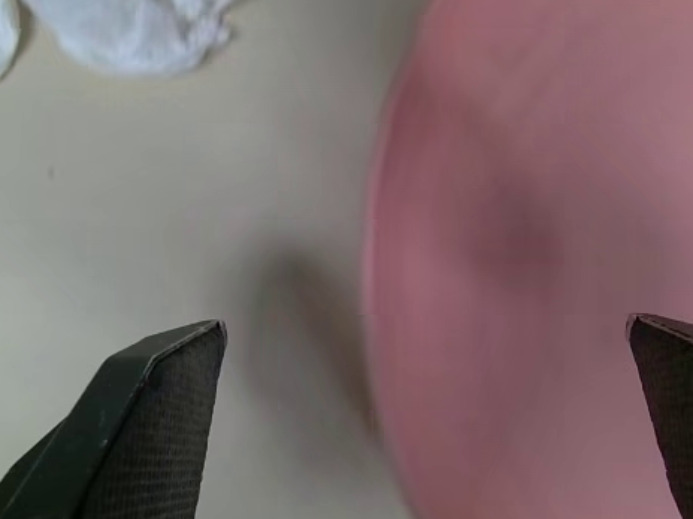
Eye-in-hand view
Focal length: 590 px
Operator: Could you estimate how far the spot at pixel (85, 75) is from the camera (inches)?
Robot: 5.0
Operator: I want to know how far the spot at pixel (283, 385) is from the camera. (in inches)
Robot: 4.5
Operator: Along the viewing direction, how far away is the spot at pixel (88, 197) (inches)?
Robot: 4.9
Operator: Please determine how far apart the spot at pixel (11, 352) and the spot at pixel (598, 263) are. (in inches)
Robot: 4.7
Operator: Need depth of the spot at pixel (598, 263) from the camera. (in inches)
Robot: 4.7
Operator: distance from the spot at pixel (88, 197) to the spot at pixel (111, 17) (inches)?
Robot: 1.4
